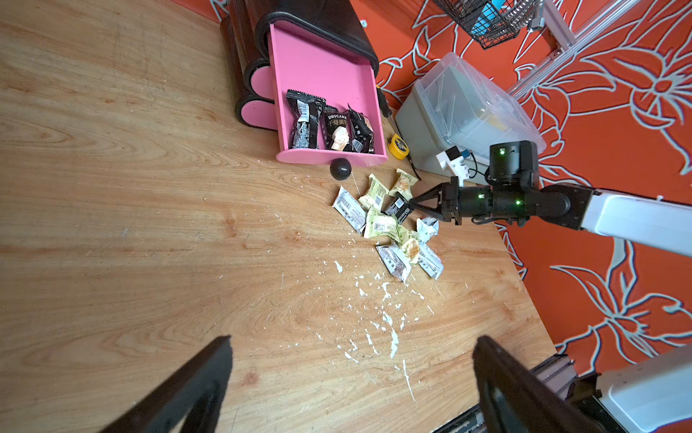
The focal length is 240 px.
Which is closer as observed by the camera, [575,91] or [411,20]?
[411,20]

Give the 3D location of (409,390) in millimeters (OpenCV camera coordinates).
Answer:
(86, 244, 348)

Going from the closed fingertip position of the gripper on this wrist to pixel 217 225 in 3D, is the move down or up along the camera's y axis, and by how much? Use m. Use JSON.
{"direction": "up", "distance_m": 0.031}

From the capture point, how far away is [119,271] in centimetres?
23.5

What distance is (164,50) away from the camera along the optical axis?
0.381 meters

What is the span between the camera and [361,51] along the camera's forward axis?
36.5 cm

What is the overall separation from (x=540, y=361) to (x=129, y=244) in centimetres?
79.5

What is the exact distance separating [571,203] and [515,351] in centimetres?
34.6

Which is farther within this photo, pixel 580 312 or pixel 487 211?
pixel 580 312

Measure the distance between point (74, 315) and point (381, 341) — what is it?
33.5 cm

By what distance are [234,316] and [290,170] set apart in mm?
226

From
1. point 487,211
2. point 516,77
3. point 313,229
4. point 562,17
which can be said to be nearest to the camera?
point 313,229

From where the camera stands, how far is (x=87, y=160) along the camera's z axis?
10.30 inches

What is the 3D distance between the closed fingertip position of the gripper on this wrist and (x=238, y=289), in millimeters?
235

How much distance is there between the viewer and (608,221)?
0.323 m

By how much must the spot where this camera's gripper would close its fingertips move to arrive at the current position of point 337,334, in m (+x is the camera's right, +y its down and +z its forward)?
(-0.016, 0.107, 0.232)

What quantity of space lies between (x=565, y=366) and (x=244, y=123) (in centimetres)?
90.4

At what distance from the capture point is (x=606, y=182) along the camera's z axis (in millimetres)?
617

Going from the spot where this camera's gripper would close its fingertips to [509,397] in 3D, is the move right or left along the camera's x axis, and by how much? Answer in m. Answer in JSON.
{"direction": "right", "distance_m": 0.049}

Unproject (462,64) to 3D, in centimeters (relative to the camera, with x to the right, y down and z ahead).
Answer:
(26.0, -31.6, 56.3)

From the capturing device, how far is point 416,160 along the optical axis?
2.107ft

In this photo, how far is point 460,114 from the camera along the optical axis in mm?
545

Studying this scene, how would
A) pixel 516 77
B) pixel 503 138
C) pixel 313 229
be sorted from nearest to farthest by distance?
pixel 313 229 → pixel 503 138 → pixel 516 77

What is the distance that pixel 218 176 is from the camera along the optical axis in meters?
0.335

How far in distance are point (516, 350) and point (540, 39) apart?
0.768 meters

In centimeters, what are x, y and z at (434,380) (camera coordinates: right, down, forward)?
(13.1, 24.9, 37.7)

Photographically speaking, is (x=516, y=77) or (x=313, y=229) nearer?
(x=313, y=229)
